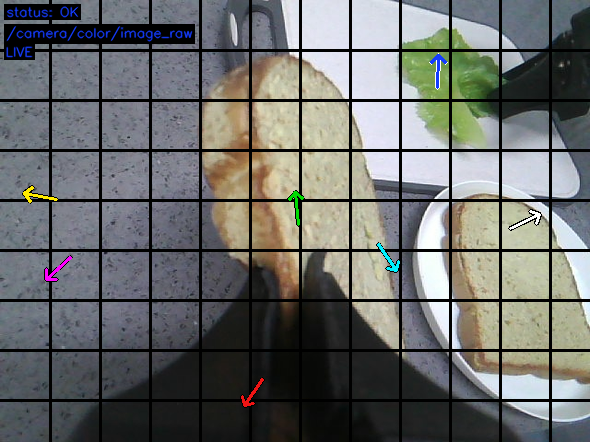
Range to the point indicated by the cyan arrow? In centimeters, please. Roughly 33.1 cm from the viewpoint.
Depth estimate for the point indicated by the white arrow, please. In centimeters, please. Its depth is about 38.7 cm.
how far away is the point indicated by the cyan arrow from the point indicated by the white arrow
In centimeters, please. Approximately 15.0 cm.
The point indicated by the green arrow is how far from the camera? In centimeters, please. The camera is 12.7 cm from the point indicated by the green arrow.
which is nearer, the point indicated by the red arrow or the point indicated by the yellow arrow The point indicated by the red arrow is nearer.
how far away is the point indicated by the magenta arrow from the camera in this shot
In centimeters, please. The depth is 24.8 cm.
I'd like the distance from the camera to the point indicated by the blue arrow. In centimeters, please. Around 45.9 cm.
